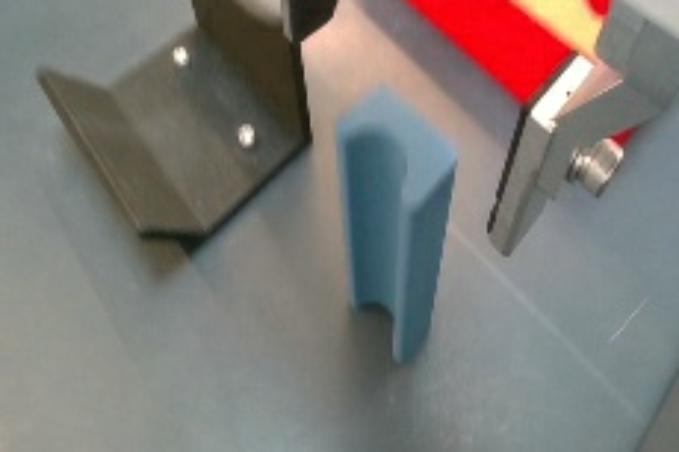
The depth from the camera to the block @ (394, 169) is 17 centimeters.
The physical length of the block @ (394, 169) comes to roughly 10 centimeters.
